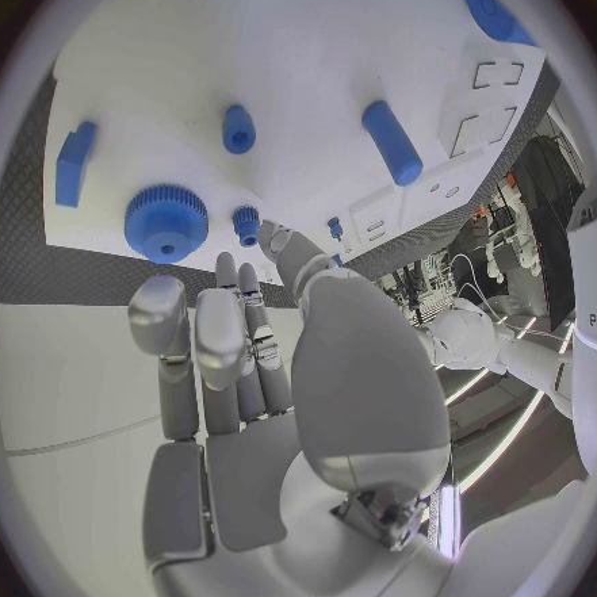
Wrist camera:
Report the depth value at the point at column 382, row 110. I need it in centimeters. 7.2 cm
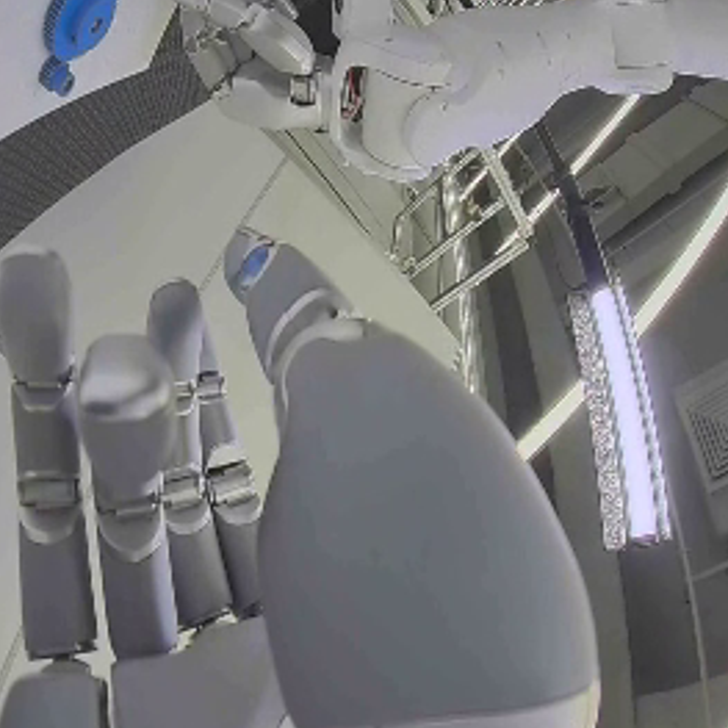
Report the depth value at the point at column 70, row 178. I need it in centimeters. 35.6 cm
